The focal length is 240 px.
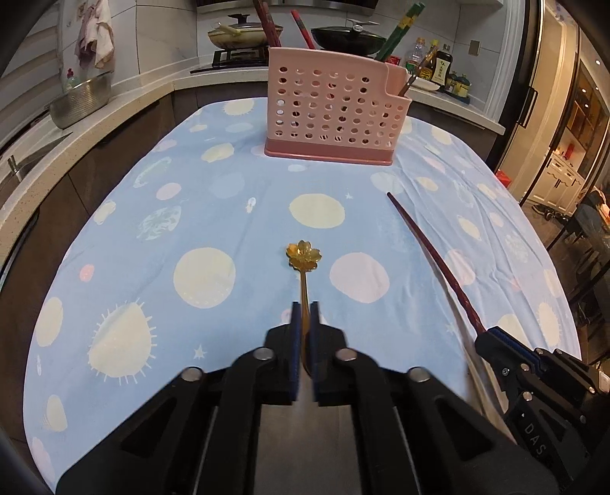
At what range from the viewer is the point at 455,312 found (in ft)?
0.55

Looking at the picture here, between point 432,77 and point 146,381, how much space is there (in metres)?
1.35

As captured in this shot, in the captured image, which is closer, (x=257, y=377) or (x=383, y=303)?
(x=257, y=377)

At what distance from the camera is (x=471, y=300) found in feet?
0.57

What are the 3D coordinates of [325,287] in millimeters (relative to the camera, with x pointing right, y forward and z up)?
(15, 175, -30)

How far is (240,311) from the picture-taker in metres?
0.16

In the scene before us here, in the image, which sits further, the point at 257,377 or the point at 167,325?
the point at 167,325

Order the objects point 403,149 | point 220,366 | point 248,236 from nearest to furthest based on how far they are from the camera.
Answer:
point 220,366, point 248,236, point 403,149

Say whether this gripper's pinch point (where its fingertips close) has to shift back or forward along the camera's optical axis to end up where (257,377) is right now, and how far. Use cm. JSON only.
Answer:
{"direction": "back", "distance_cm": 6.1}

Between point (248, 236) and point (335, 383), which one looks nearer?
point (335, 383)

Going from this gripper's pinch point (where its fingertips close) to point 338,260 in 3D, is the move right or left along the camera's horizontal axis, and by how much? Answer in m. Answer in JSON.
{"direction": "right", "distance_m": 0.028}

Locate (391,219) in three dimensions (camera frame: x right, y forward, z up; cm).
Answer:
(9.0, 23.3, 2.9)

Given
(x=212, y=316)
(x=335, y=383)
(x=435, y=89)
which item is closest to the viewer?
(x=335, y=383)

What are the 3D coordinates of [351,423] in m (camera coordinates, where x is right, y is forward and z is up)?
(0.028, 0.112, -0.108)

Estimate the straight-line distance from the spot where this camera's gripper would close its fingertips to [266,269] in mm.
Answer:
61

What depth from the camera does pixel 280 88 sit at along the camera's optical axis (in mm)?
228

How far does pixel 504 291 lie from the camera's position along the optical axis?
183 millimetres

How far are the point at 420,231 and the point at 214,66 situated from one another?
0.91 meters

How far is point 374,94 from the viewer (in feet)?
0.76

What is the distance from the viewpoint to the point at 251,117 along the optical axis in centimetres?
38.6

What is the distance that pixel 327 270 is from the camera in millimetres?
185

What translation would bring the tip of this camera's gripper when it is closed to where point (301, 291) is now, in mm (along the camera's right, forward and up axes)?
(-2, 38, 3)

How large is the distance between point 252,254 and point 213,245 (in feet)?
0.12

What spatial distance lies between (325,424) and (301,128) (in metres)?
0.30

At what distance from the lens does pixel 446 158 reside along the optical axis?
37.7 cm

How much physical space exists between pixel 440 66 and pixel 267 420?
4.324 feet

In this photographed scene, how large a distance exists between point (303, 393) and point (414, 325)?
96 mm
